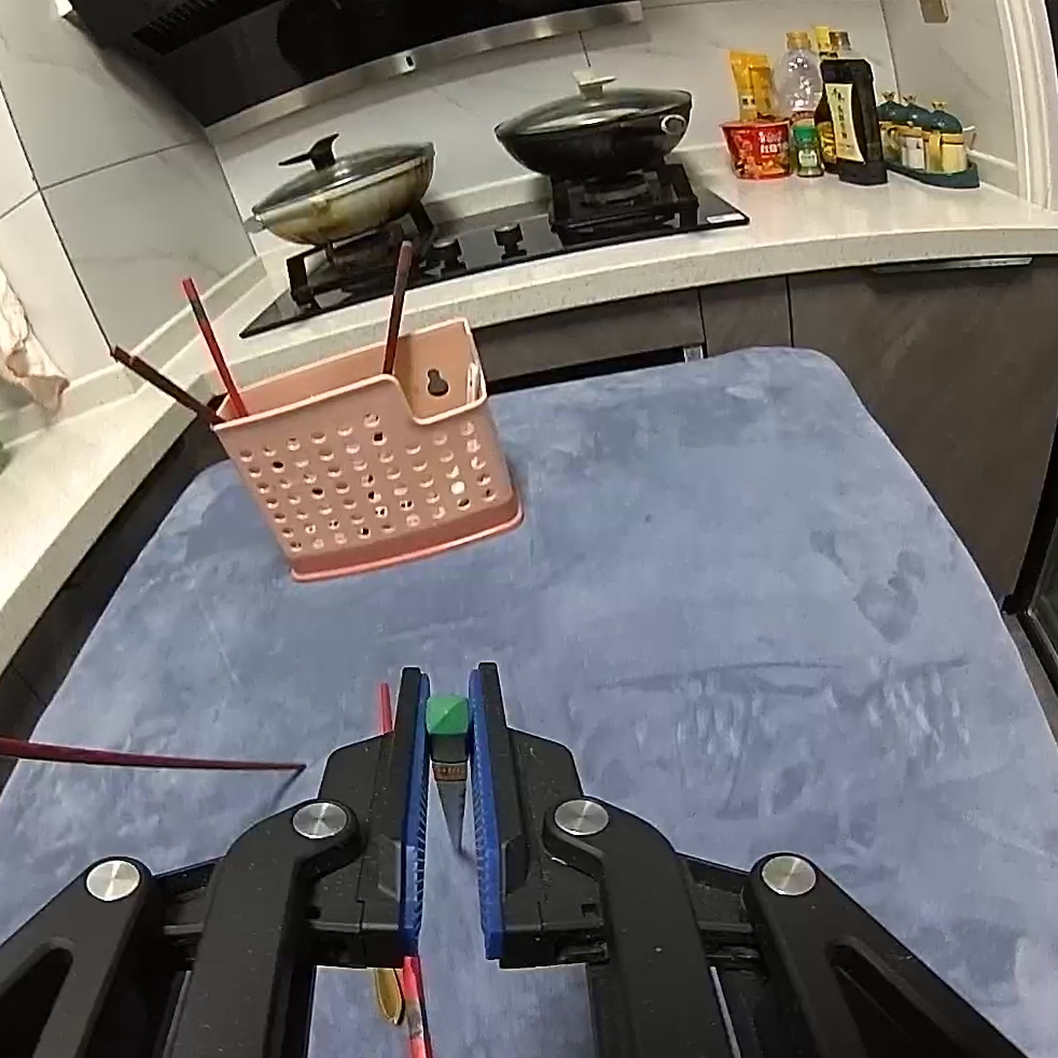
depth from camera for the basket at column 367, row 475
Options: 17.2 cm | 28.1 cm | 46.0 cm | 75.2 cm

46.0 cm

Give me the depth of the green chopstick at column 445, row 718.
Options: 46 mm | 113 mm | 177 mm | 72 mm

113 mm

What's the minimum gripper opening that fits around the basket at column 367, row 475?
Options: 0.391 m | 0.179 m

0.179 m

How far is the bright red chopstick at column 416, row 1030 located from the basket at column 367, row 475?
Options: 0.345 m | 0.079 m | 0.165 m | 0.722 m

0.345 m

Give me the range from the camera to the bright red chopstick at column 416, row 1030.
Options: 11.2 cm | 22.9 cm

22.9 cm

